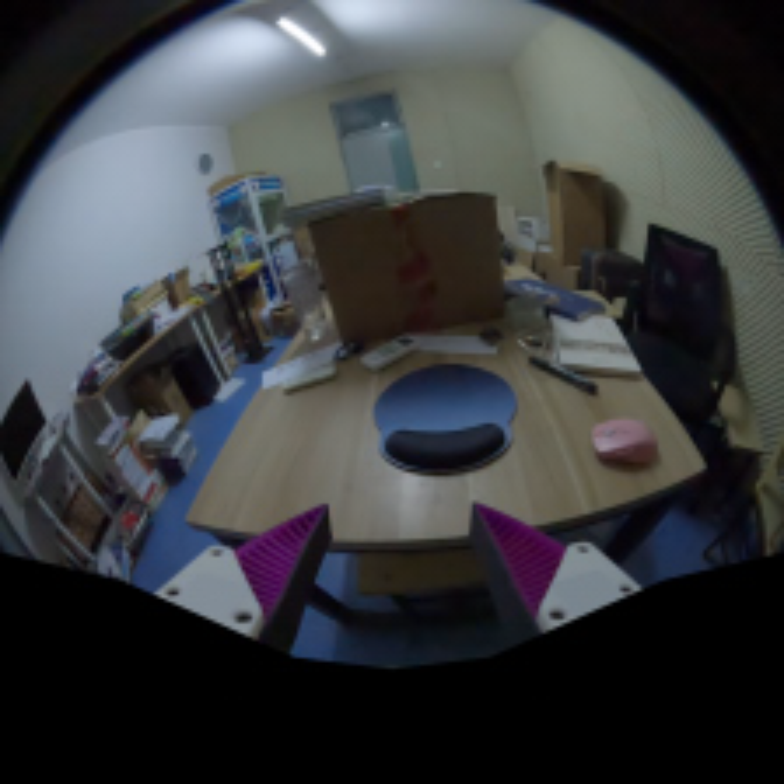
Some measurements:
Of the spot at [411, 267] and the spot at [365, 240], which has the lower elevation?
The spot at [411, 267].
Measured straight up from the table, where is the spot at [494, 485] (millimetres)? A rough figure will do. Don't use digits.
Zero millimetres.
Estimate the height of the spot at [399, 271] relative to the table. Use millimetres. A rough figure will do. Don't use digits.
One hundred fifty-six millimetres.
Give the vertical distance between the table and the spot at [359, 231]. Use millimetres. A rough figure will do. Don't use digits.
Two hundred sixty-three millimetres.
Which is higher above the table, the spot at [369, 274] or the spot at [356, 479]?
The spot at [369, 274].
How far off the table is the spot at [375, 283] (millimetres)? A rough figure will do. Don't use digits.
One hundred thirty-nine millimetres.
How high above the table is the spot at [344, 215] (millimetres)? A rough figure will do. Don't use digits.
Three hundred five millimetres.
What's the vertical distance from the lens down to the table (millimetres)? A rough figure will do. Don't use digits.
Three hundred sixteen millimetres.
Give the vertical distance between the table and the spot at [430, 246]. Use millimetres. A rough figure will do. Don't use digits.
One hundred ninety-nine millimetres.
